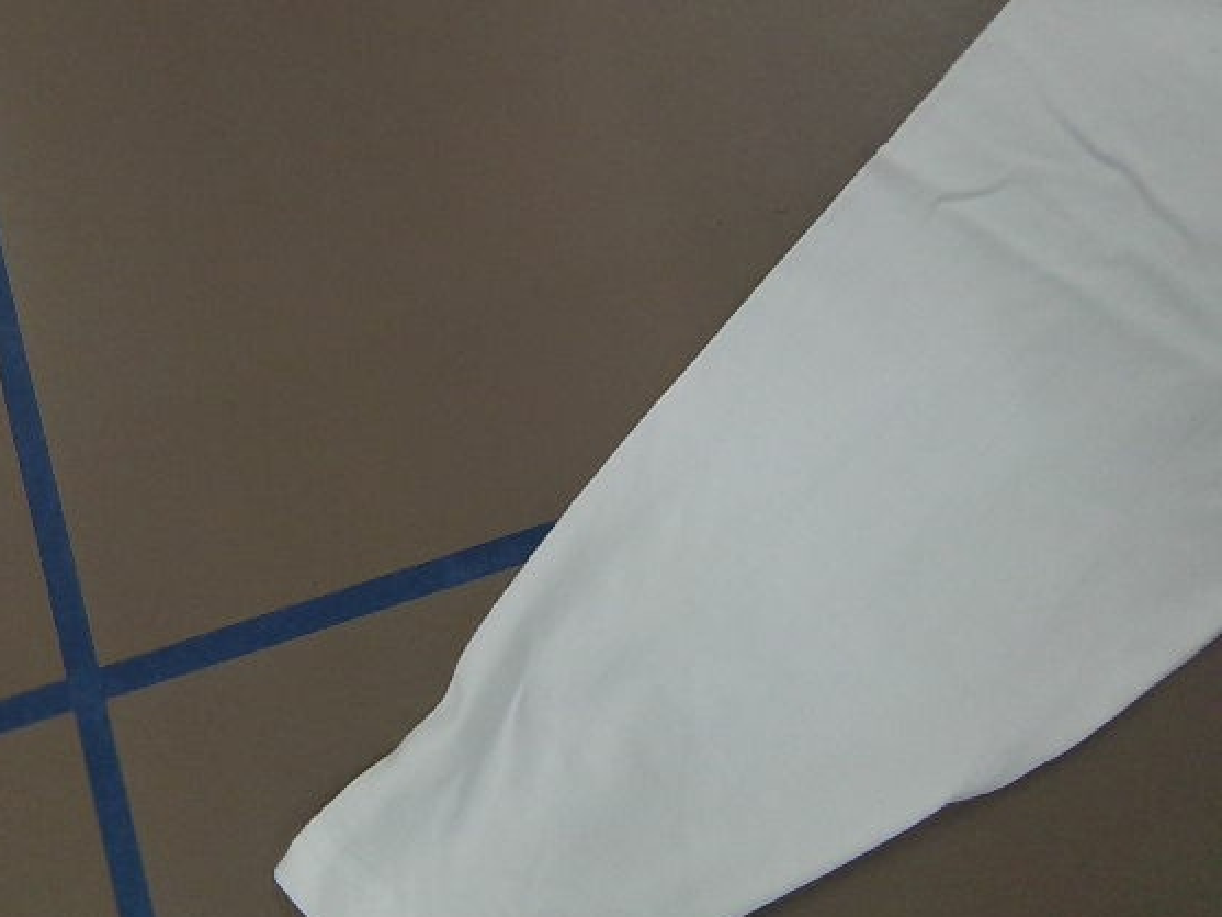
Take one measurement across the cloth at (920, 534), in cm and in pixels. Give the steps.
Physical span: about 16.5 cm
Edge pixels: (706, 346), (1120, 710)
Span in the image = sqrt((1120 - 706)^2 + (710 - 346)^2) = 551 px
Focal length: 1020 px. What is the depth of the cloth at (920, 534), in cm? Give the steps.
Distance from the camera = focal length * physical span / span in the image = 1020 * 16.5 / 551 = 30.5 cm
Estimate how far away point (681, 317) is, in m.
0.336
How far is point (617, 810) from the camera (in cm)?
29.9
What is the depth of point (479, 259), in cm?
34.1
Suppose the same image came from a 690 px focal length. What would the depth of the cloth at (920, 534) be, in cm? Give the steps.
Distance from the camera = focal length * physical span / span in the image = 690 * 16.5 / 551 = 20.7 cm
